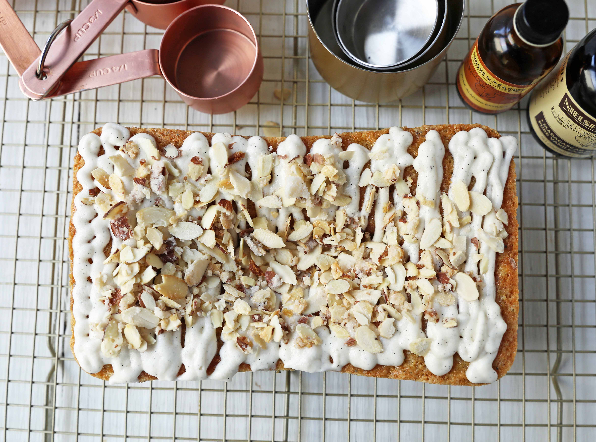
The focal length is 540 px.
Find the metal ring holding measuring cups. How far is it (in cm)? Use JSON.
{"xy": [49, 44], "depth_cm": 28.7}
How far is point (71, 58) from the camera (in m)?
0.299
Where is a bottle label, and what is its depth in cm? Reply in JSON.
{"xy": [487, 86], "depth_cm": 28.9}
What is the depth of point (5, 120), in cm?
33.6
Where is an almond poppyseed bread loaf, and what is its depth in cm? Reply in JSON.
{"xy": [294, 255], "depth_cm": 27.6}
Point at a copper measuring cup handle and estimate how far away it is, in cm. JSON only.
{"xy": [104, 73], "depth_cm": 30.3}
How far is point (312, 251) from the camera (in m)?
0.275
